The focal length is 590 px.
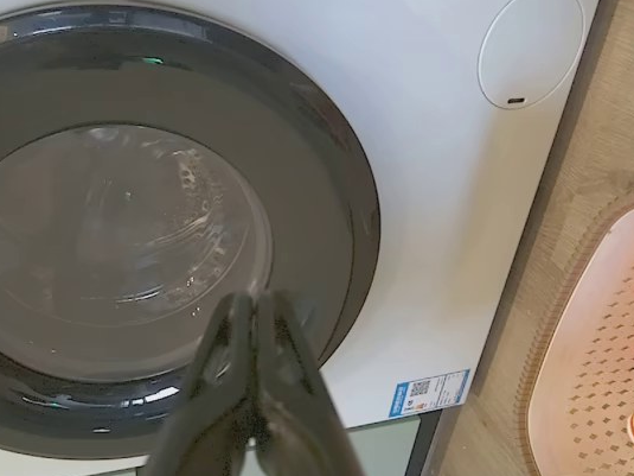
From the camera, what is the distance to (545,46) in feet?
1.865

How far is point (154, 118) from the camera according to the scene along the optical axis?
445mm

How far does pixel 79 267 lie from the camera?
54.5 centimetres

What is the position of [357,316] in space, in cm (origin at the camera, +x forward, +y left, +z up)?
(64.0, -4.0, -8.3)

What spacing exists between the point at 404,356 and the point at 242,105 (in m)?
0.421

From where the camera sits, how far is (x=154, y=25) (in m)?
0.396

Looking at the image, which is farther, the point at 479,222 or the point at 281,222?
the point at 479,222

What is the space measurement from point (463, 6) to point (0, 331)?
1.718 feet

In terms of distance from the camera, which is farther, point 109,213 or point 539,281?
point 539,281

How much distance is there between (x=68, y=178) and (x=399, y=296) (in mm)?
385

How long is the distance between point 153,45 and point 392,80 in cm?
22.2

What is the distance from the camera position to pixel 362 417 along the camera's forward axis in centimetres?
79.0

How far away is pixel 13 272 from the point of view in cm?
51.8

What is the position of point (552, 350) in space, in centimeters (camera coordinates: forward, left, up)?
(51.1, -19.2, -9.2)

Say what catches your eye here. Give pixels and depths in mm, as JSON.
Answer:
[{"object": "basket", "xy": [590, 357], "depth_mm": 522}]

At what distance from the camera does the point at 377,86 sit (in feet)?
1.726

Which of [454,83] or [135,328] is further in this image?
[135,328]

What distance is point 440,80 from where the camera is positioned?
54.6 cm
